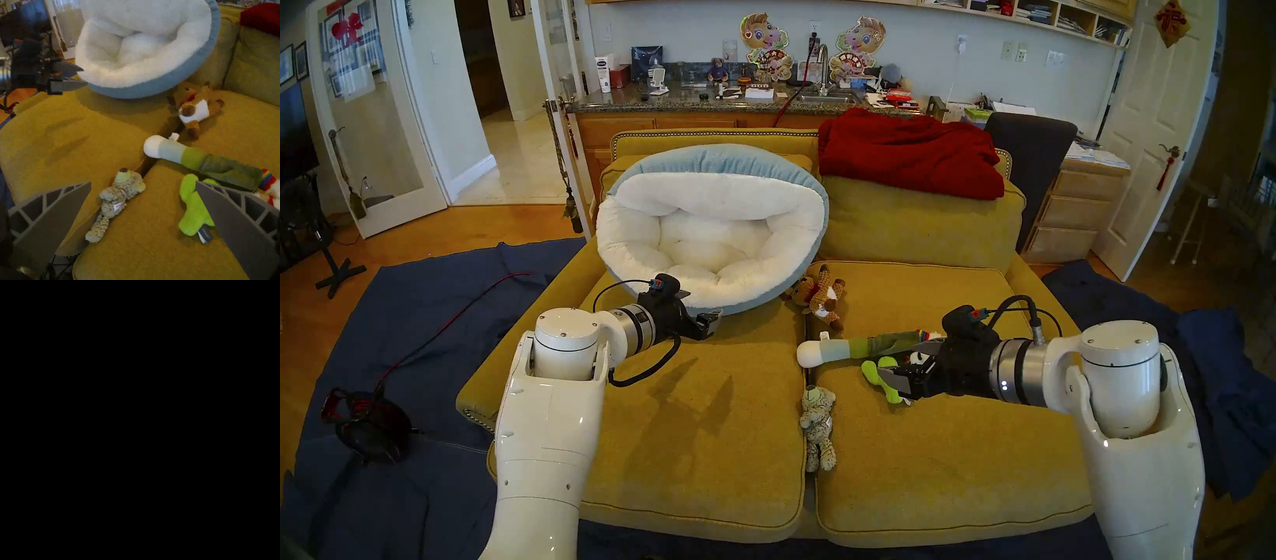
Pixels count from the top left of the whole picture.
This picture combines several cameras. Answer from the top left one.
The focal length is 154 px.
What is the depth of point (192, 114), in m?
0.337
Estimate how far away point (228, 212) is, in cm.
7.2
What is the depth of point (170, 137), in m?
0.361
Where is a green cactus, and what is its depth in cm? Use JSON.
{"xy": [191, 208], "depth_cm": 23.6}
